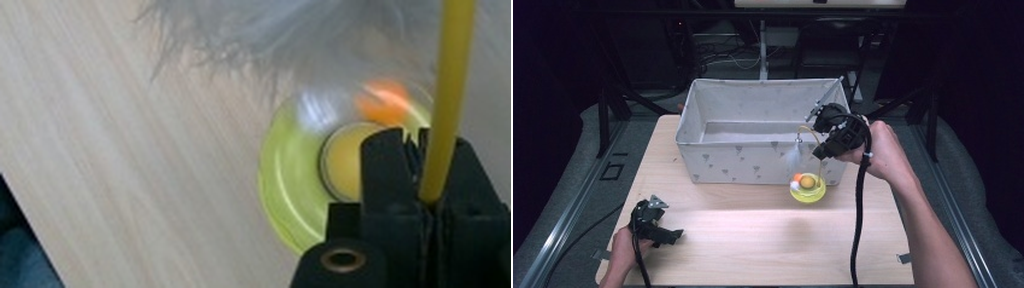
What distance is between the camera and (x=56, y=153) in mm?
391

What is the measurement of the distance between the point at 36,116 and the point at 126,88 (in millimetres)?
61

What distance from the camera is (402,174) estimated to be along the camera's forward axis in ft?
0.304

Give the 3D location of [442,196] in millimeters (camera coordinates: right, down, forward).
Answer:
(30, 9, 84)

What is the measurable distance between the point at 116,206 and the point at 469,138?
9.36 inches

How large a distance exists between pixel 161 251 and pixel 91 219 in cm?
5.1

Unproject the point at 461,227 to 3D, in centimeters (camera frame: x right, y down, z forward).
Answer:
(3.0, 1.2, 7.5)

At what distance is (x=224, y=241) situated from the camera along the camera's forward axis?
0.374 m

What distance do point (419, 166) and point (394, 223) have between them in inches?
1.02

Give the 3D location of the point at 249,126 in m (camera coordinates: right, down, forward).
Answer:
(-0.002, -0.012, 0.379)

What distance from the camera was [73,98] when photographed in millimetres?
393

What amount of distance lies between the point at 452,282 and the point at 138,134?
32.7cm

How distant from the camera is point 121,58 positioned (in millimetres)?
392

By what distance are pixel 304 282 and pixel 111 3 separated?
0.361m

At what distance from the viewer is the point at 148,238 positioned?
379 mm

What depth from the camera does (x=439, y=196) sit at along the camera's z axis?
85 millimetres

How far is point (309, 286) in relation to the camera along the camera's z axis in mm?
68

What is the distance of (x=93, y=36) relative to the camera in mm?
396
